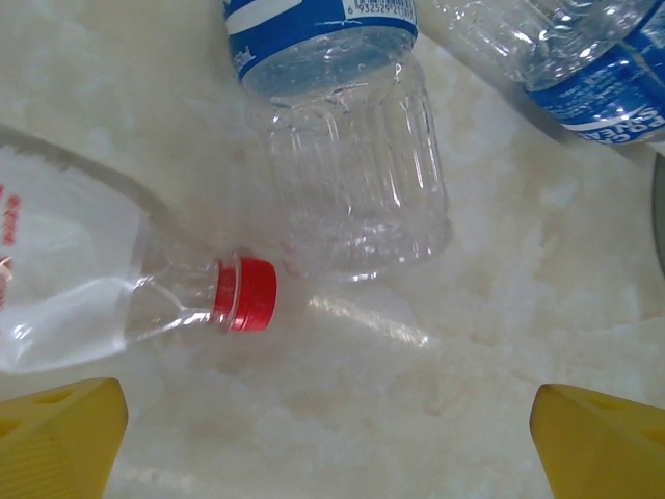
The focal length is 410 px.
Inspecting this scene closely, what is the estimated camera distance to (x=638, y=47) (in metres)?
0.149

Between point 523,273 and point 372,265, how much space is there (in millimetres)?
89

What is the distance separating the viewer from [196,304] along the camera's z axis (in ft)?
0.548

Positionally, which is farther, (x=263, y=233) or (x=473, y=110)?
(x=473, y=110)

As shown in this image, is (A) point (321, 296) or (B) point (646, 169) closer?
(A) point (321, 296)

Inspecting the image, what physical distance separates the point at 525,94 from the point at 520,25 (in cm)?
5.1

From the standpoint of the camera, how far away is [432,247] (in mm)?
202

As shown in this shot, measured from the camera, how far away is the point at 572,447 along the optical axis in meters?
0.081

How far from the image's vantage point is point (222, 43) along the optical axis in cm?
16.3

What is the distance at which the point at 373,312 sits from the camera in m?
0.197

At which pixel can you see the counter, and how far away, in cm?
(488, 343), 21.9 cm

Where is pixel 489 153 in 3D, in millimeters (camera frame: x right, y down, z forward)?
(83, -50, 205)

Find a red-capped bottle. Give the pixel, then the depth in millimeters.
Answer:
(94, 286), 122 millimeters

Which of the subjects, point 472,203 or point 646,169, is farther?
point 646,169

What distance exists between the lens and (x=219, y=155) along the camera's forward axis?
0.169 meters

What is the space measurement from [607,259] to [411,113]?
14.9 cm

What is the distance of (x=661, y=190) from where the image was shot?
23.6 centimetres

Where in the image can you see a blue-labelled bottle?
(343, 156)

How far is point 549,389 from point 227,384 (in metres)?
0.134

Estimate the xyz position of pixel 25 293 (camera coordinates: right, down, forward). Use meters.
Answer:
(-0.084, 0.011, 0.113)
